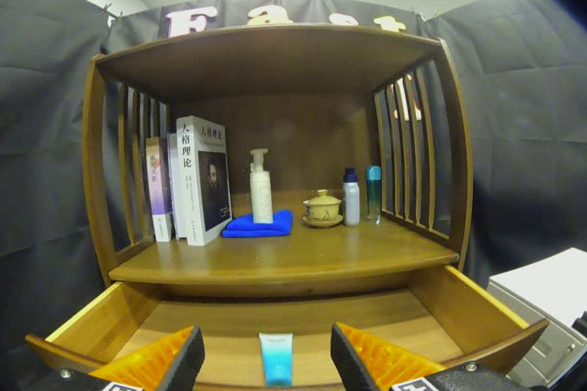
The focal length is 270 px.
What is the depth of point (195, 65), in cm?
37.9
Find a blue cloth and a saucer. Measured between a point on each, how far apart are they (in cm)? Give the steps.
Blue cloth: pixel (243, 228), depth ~ 53.3 cm
Saucer: pixel (333, 221), depth ~ 54.2 cm
Gap in the image plane ~ 18.7 cm
Depth gap = 54.2 - 53.3 = 0.9 cm
Straight-line distance = sqrt(gap in the image plane**2 + depth gap**2) = sqrt(18.7**2 + 0.9**2) = 18.7 cm
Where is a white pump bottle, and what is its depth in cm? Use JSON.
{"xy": [260, 176], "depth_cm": 55.1}
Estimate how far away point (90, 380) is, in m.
0.064
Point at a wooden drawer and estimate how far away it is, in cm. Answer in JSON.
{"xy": [435, 314], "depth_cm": 32.8}
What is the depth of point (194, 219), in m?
0.473
